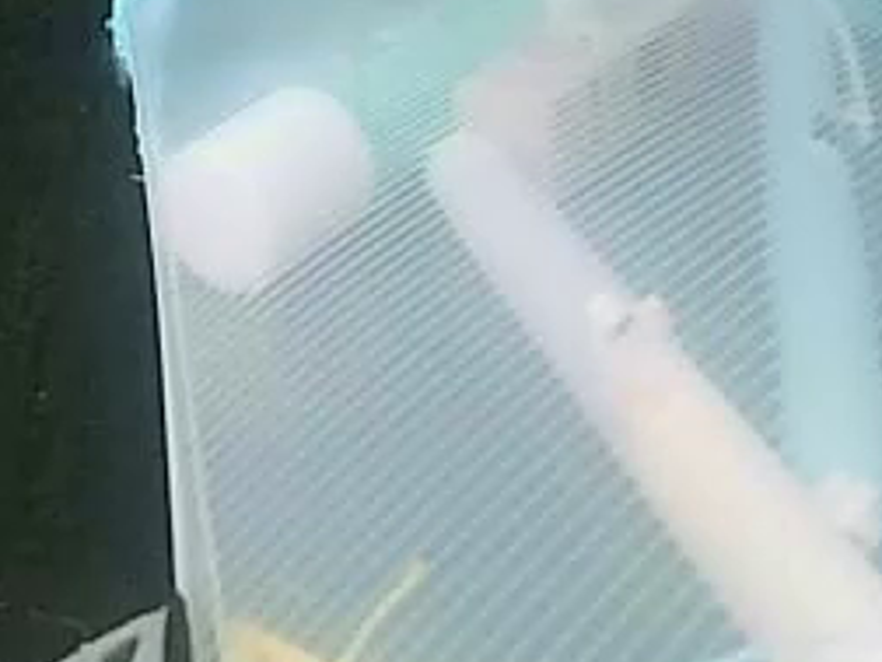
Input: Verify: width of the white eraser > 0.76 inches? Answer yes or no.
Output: yes
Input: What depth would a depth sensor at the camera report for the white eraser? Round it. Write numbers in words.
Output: ten inches
